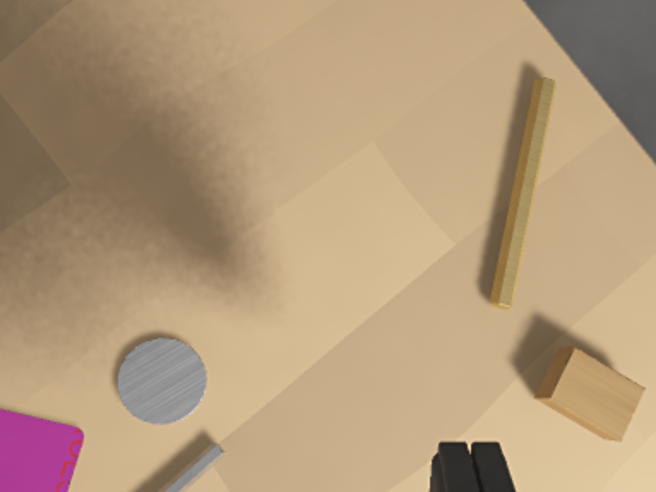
Measured only along the gripper's pointing direction, how far away from the fingertips is the block? No need to be exact. Tell me briefly. -> The gripper's remaining advance to be level with the block is 6 centimeters.
Measured only along the gripper's pointing direction, how far away from the fingertips is the driver bit? No need to be exact. Tell me briefly. -> The gripper's remaining advance to be level with the driver bit is 9 centimeters.
Measured only along the gripper's pointing direction, how far away from the fingertips is the coin? No need to be exact. Tell me briefly. -> The gripper's remaining advance to be level with the coin is 5 centimeters.
Measured only along the gripper's pointing direction, how far away from the fingertips is pixel [122, 366]? No need to be exact. Tell me briefly. -> The gripper's remaining advance to be level with pixel [122, 366] is 5 centimeters.
